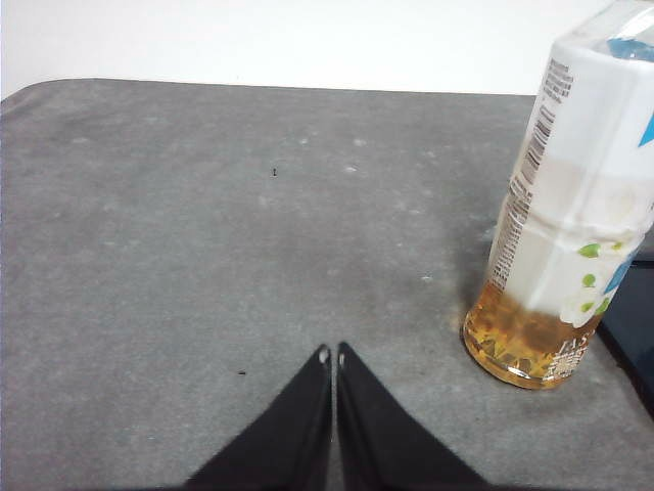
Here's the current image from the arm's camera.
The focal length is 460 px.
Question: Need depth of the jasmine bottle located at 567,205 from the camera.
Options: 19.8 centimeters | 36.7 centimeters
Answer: 19.8 centimeters

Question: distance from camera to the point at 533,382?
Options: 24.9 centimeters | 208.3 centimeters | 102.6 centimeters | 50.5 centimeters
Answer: 24.9 centimeters

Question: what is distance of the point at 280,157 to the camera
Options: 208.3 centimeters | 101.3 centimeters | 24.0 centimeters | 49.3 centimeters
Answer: 49.3 centimeters

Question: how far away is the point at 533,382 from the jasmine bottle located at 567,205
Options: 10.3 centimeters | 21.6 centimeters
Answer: 10.3 centimeters

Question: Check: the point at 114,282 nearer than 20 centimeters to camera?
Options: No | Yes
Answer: No

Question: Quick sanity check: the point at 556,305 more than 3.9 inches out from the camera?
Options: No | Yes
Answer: Yes

